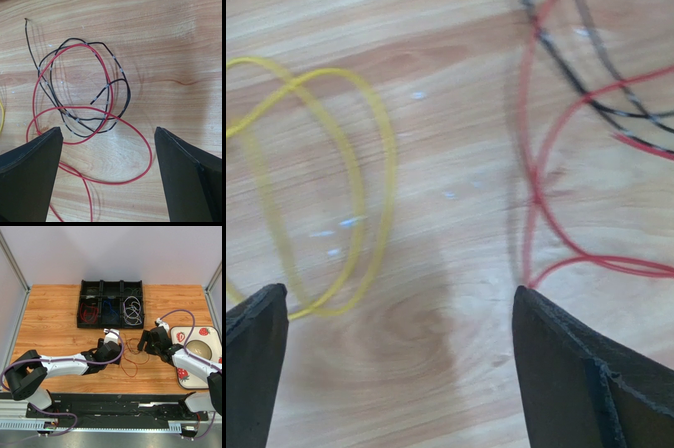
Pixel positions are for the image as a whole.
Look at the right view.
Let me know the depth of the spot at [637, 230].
21.5 centimeters
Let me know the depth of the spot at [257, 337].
11.3 centimeters
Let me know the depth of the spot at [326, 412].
19.6 centimeters
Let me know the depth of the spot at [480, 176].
20.9 centimeters
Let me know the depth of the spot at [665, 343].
21.4 centimeters
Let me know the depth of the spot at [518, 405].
20.5 centimeters
